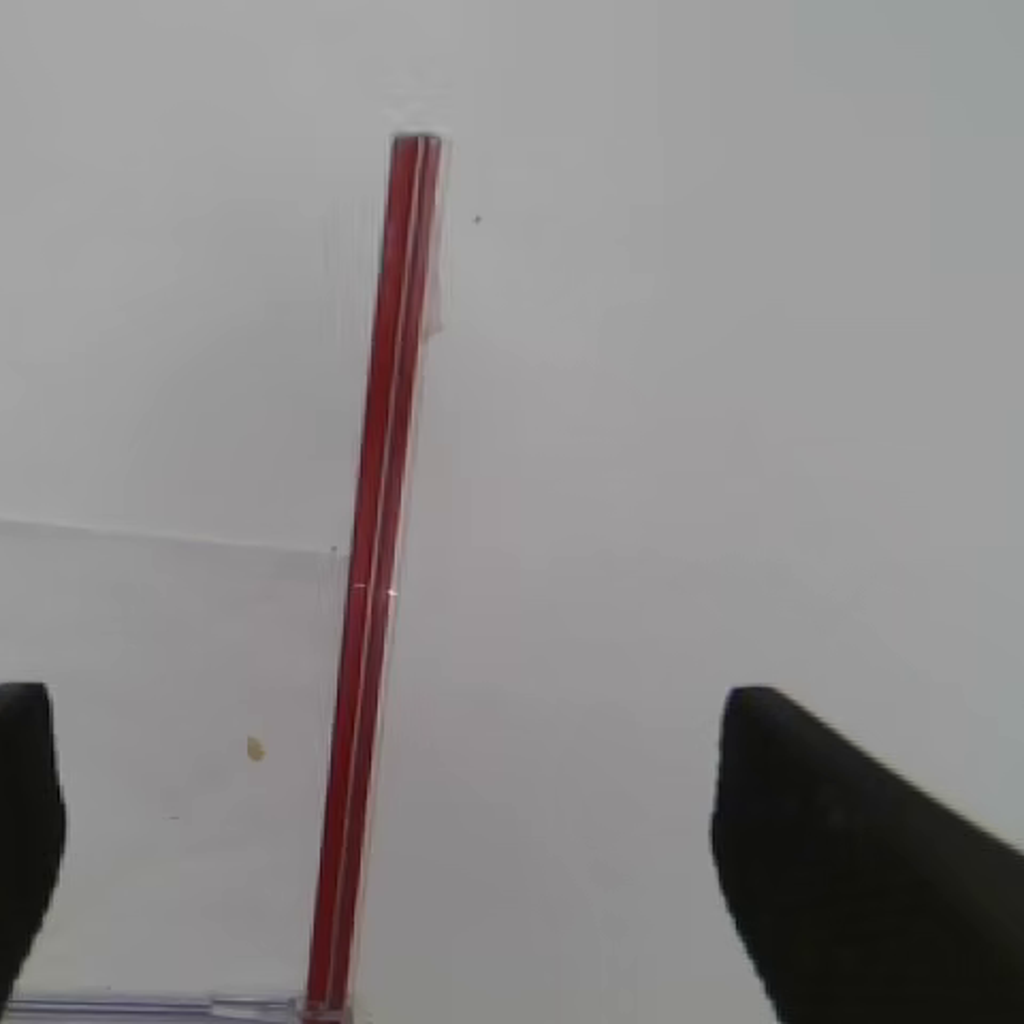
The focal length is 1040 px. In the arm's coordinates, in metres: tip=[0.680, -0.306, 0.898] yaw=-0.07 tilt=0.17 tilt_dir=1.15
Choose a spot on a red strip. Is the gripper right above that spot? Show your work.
Red strip: at (414, 171)
Where the gripper would land: (353, 502)
Error right in the picture ≈ 0.013 m
Error up in the picture ≈ 0.074 m
Picture right, in the arm's axes = (cos(yaw), sin(yaw)) = (cos(-0.07), sin(-0.07)) = (0.998, -0.070)
Picture up, in the arm's axes = (-sin(yaw), cos(yaw)) = (0.070, 0.998)
Move = error right × picture right + error up × picture up = 0.013 × (0.998, -0.070) + 0.074 × (0.070, 0.998) = (0.018, 0.073) m
Goal = tip + move = (0.680, -0.306) + (0.018, 0.073) = (0.698, -0.233) m
Length of the move = √(0.018² + 0.073²) = 0.075 m
Lined up (within 0.02 m)? 0.075 ≥ 0.02, so no
